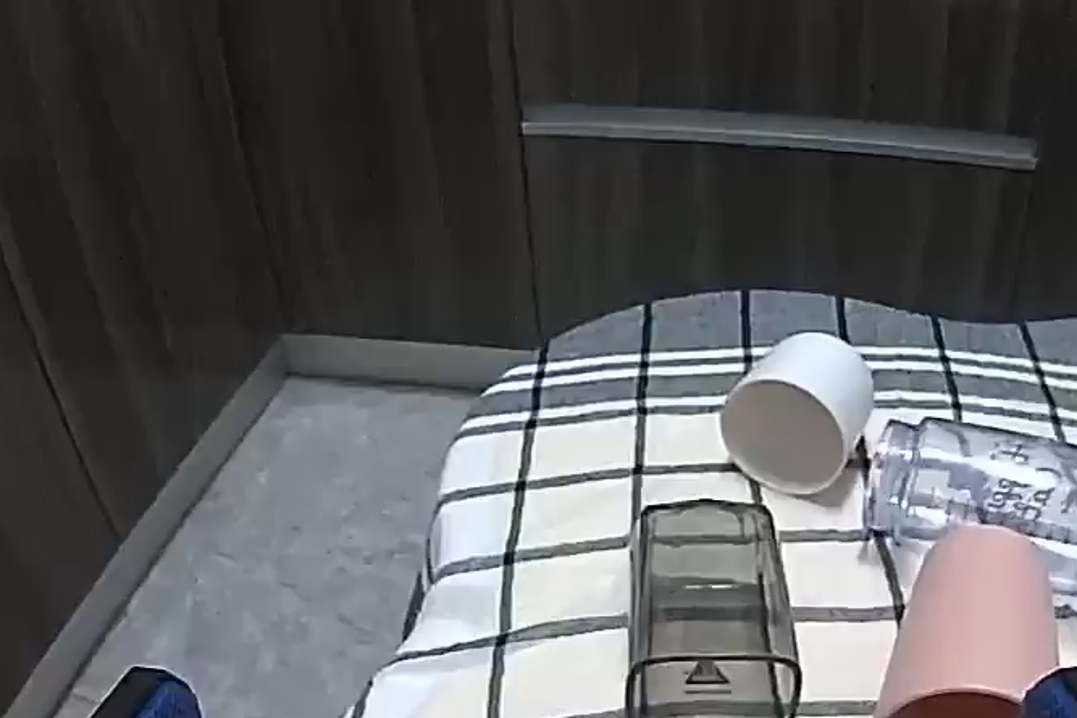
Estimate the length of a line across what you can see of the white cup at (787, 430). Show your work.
Actual size ≈ 8.6 cm
Edges: (752, 477), (852, 347)
Size in the image = sqrt((852 - 752)^2 + (477 - 347)^2) = 164 px
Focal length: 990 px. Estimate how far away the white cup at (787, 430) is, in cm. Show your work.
Depth = focal length * actual size / size in the image = 990 * 8.6 / 164 = 51.9 cm
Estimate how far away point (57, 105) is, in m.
0.864
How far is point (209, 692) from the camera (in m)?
1.004
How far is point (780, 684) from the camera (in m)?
0.414
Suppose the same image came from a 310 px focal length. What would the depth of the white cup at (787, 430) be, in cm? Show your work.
Depth = focal length * actual size / size in the image = 310 * 8.6 / 164 = 16.3 cm
